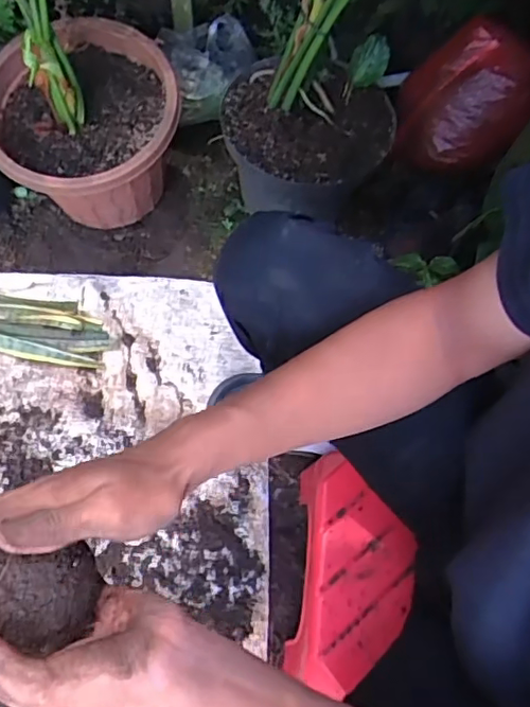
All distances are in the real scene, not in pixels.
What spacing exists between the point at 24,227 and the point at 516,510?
95.2 centimetres

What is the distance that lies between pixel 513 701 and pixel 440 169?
86.2 cm

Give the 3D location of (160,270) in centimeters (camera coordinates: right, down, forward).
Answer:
(-18.2, -14.4, 101.6)

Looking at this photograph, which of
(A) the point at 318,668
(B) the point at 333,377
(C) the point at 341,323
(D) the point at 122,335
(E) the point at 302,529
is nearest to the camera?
(B) the point at 333,377

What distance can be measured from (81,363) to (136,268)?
0.649ft

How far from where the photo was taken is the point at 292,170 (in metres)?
0.880

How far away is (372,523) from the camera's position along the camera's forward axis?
0.723 m

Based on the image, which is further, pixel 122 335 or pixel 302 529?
pixel 122 335

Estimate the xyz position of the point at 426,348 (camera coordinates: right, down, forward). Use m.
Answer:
(0.115, -0.004, 0.427)

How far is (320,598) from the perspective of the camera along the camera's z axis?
0.688 metres

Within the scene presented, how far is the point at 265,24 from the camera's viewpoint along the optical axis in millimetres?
1233

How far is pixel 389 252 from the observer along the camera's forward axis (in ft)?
3.231

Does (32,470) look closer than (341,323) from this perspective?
No

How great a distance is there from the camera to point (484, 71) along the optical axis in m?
0.972

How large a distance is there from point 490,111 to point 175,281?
595 mm

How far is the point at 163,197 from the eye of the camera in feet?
3.518

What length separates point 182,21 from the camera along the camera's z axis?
103.0 cm

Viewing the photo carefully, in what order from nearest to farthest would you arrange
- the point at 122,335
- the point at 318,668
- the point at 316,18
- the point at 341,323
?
the point at 341,323 → the point at 318,668 → the point at 316,18 → the point at 122,335

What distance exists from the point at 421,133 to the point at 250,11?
483 mm

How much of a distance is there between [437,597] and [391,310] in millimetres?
271

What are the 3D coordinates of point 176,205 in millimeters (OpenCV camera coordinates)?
(-163, -274, 1073)

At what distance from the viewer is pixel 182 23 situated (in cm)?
103.4

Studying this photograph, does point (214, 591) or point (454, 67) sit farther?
point (454, 67)
